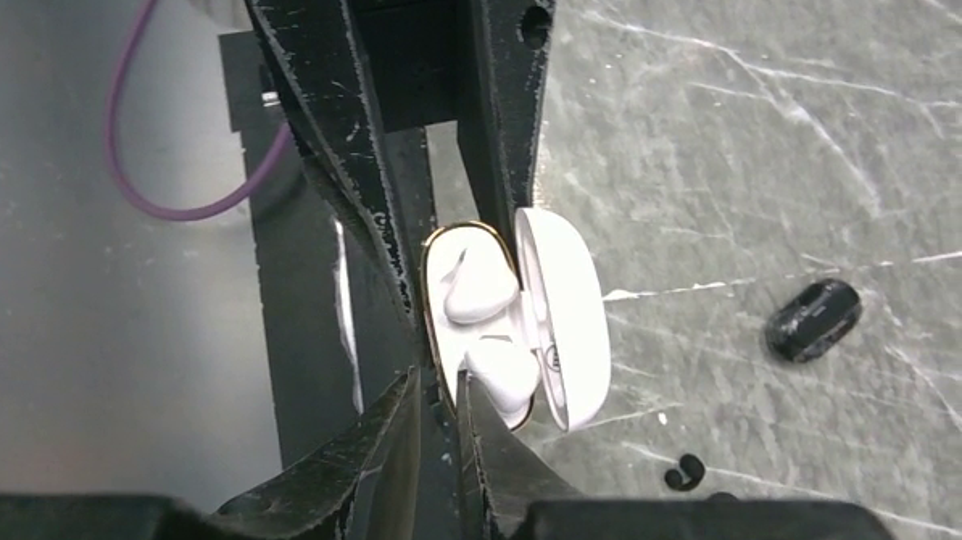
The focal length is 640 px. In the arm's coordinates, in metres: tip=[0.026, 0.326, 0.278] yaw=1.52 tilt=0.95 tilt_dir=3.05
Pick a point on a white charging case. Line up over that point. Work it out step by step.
White charging case: pixel (555, 316)
Going straight down, the gripper lands at: (427, 371)
Offset right in the image ≈ 0.026 m
Offset up in the image ≈ 0.016 m
Image right, in the arm's axes = (cos(yaw), sin(yaw)) = (cos(1.52), sin(1.52)) = (0.051, 0.999)
Image up, in the arm's axes = (-sin(yaw), cos(yaw)) = (-0.999, 0.051)
Move = offset right · image right + offset up · image up = 0.026 · (0.051, 0.999) + 0.016 · (-0.999, 0.051) = (-0.015, 0.027) m
New position = tip + move = (0.026, 0.326) + (-0.015, 0.027) = (0.011, 0.353) m
Distance to move = √((-0.015)² + 0.027²) = 0.031 m
Lined up before the move (within 0.02 m)? 0.031 ≥ 0.02, so no
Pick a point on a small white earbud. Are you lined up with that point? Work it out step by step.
Small white earbud: pixel (484, 287)
Going straight down, the gripper lands at: (427, 371)
Offset right in the image ≈ 0.011 m
Offset up in the image ≈ 0.024 m
Image right, in the arm's axes = (cos(yaw), sin(yaw)) = (cos(1.52), sin(1.52)) = (0.051, 0.999)
Image up, in the arm's axes = (-sin(yaw), cos(yaw)) = (-0.999, 0.051)
Move = offset right · image right + offset up · image up = 0.011 · (0.051, 0.999) + 0.024 · (-0.999, 0.051) = (-0.023, 0.012) m
New position = tip + move = (0.026, 0.326) + (-0.023, 0.012) = (0.003, 0.338) m
Distance to move = √((-0.023)² + 0.012²) = 0.026 m
Lined up (within 0.02 m)? 0.026 ≥ 0.02, so no
